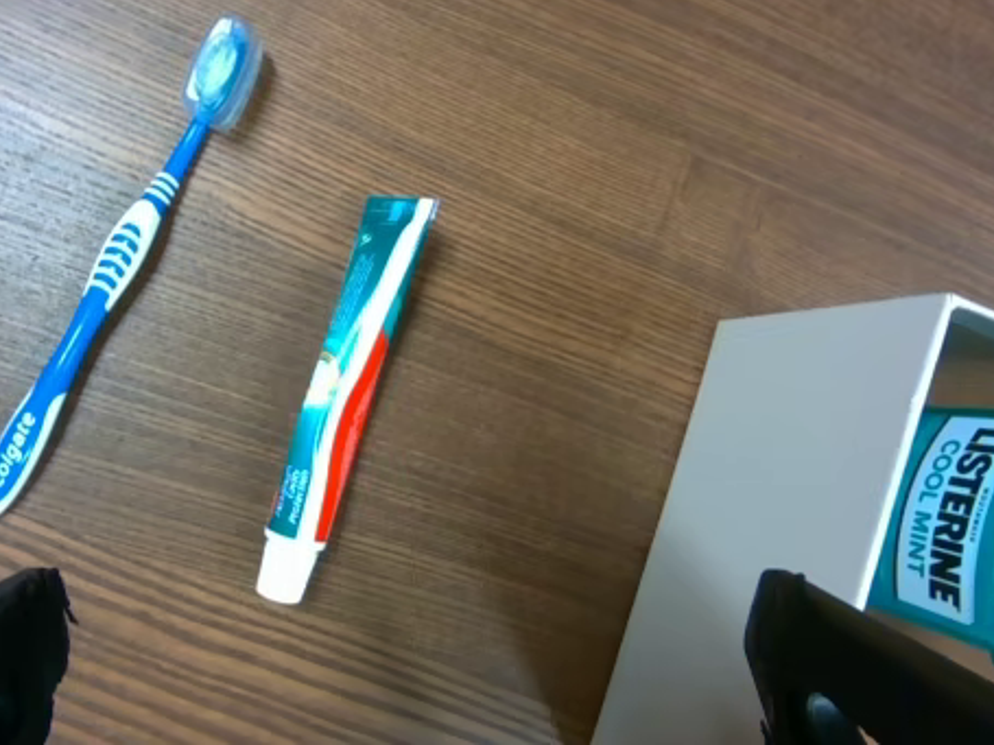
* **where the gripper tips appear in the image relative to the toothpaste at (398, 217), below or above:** below
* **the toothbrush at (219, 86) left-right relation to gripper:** left
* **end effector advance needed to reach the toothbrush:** 18 cm
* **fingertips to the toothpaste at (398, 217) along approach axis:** 17 cm
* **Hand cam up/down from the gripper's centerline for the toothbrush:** up
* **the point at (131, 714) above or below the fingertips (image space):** below
